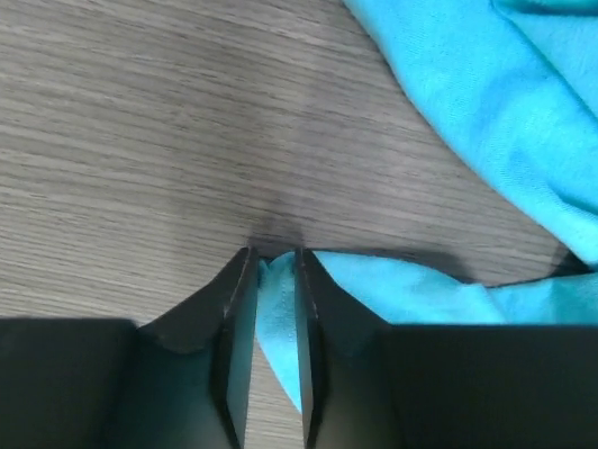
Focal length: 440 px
Q: Estimate the camera's range to the spot at (489, 240).
A: It's about 15.3cm away.
Q: Can you tell if the spot at (287, 296) is more than 19cm away from the camera? Reply YES or NO.
A: NO
Q: I need to know if the spot at (71, 125) is closer than 20cm to the camera. Reply YES or NO.
A: YES
Q: Who's closer to the camera, the spot at (34, 2) or the spot at (346, 283)?
A: The spot at (34, 2), it seems.
Q: Using depth, how far is the spot at (519, 27) from the spot at (346, 283)?
A: Looks like 9.1cm.
Q: Along the viewing direction, how far away is the spot at (519, 27)?
A: Roughly 11.7cm from the viewpoint.
